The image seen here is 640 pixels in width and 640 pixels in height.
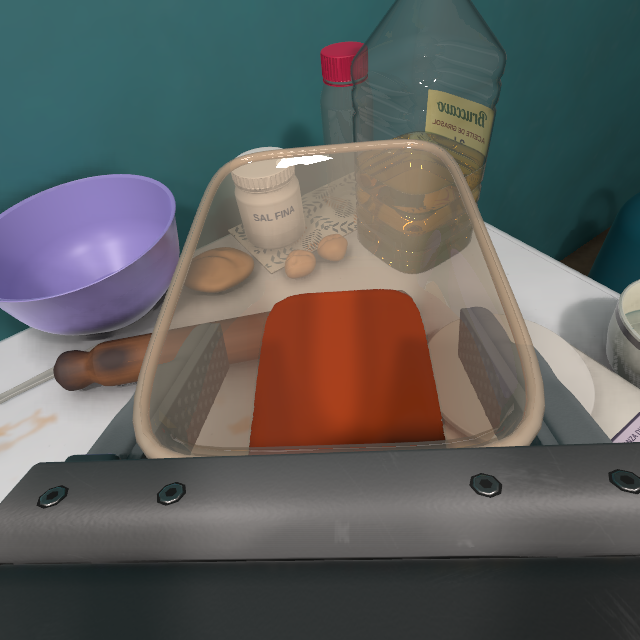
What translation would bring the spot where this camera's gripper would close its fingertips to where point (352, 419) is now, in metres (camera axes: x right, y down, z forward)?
(0.006, 0.033, 0.008)

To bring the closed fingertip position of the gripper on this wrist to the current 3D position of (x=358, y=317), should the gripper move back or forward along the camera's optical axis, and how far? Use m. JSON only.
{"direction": "forward", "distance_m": 0.044}

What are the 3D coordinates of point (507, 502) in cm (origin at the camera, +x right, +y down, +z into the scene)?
(2.8, 2.7, 6.3)

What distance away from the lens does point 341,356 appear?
0.633ft

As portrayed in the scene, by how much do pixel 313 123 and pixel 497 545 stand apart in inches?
29.17

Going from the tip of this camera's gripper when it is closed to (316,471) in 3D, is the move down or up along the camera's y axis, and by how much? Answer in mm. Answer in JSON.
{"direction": "down", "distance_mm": 18}

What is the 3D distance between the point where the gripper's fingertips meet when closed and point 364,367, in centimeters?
3.0

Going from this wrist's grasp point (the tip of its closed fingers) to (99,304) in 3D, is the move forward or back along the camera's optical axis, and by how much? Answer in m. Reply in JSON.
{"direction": "forward", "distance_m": 0.260}

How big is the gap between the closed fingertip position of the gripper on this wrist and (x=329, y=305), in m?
0.053

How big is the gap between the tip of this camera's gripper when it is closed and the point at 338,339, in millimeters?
36

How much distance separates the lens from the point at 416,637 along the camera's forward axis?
48 millimetres

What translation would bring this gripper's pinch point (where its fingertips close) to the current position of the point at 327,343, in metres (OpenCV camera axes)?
(-0.004, 0.004, 0.035)

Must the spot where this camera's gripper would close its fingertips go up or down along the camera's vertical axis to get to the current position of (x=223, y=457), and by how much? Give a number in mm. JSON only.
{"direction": "down", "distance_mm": 18}

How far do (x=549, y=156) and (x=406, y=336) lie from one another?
4.172ft

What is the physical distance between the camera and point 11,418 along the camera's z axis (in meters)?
0.439

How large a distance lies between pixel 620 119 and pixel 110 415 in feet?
5.327

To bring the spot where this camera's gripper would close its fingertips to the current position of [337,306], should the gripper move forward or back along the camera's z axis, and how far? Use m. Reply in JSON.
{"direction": "forward", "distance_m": 0.050}

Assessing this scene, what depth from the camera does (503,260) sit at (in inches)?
20.65

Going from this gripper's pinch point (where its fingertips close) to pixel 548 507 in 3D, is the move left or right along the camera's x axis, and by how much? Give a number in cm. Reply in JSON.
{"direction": "right", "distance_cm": 2.6}

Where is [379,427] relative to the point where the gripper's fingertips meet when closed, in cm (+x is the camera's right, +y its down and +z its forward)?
(1.6, 3.5, 0.5)
